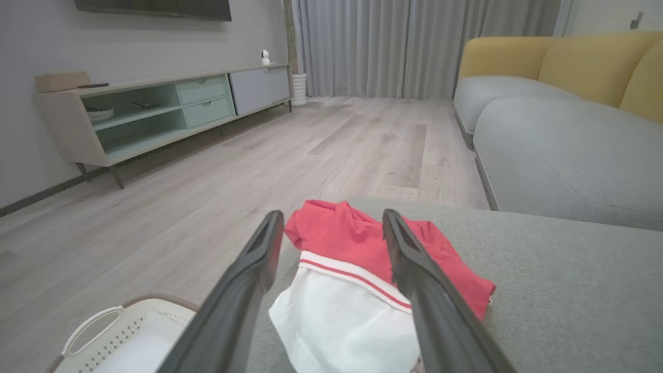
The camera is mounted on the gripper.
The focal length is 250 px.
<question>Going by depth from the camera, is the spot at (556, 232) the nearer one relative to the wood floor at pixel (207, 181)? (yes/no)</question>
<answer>Yes</answer>
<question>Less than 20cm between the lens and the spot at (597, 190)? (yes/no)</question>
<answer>No</answer>
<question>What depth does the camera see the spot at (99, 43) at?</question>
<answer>Approximately 137.6cm.</answer>
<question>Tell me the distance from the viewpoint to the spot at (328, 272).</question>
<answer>22.4cm.</answer>
